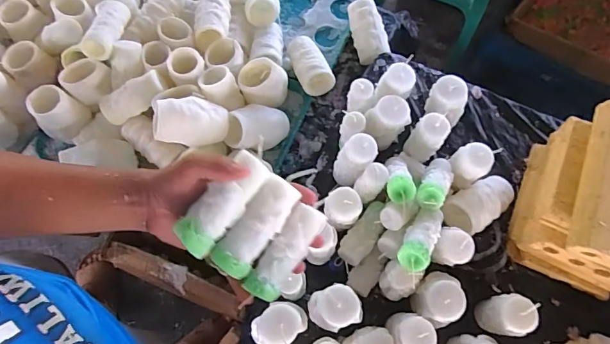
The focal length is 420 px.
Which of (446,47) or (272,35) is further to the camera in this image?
(446,47)

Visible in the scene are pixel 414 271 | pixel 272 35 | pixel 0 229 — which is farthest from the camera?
pixel 272 35

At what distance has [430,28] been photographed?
1.688 metres

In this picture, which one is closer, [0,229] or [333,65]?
[0,229]

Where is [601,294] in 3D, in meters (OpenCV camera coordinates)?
(0.446, 0.184, 0.631)

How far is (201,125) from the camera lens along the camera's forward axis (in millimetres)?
667

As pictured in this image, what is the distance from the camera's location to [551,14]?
1.413 m

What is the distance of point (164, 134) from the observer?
2.213ft

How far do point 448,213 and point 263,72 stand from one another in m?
0.384

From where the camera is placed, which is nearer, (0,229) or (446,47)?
(0,229)

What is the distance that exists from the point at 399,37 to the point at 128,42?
0.552 m

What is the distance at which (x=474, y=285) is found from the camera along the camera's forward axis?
0.655 metres

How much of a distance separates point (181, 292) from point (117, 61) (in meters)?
0.709

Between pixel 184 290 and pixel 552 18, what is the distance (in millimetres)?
1469

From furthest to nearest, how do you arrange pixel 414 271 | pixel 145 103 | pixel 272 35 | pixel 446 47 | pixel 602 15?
pixel 446 47
pixel 602 15
pixel 272 35
pixel 145 103
pixel 414 271

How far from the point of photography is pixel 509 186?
0.676 m

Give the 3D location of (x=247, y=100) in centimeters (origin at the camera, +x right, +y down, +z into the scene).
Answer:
(-10.3, -12.8, 75.2)

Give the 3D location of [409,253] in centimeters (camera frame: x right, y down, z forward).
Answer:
(14.0, 11.0, 56.3)

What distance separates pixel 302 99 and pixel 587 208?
499mm

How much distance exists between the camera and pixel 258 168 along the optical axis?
39.4 cm

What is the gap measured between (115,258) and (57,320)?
2.660ft

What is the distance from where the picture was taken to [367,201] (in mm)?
654

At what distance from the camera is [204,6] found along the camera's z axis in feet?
2.507
